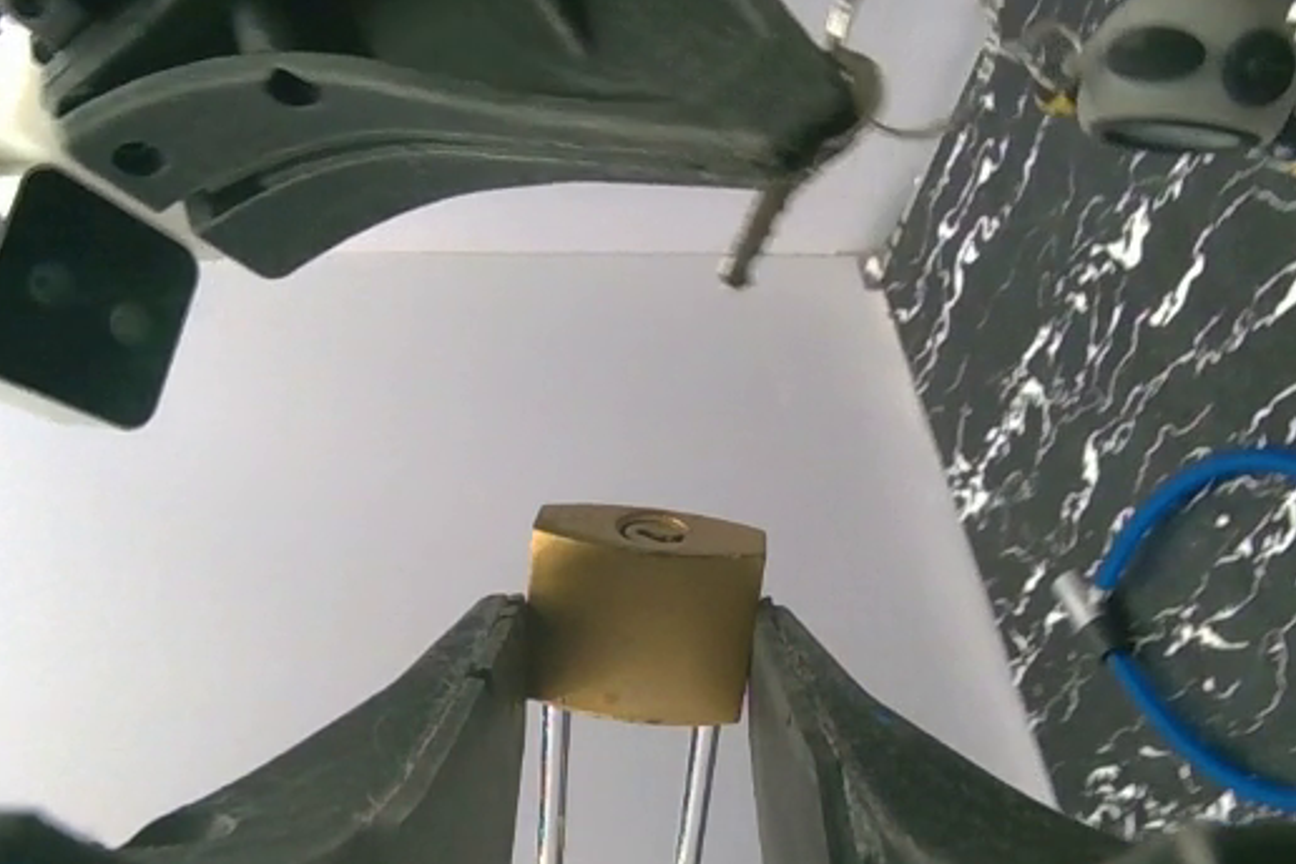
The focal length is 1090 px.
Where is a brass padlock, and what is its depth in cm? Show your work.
Position in the image: (646, 573)
Opposite edges: (629, 719), (652, 511)
Size in the image = √((652 - 629)² + (719 - 511)²) = 209 px
True size ≈ 2.7 cm
Distance = focal length · true size / size in the image = 1090 · 2.7 / 209 = 14.1 cm
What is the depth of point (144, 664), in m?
0.73
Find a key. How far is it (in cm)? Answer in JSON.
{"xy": [862, 89], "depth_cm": 13.3}
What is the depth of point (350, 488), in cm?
82.5
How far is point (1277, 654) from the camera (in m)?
0.53
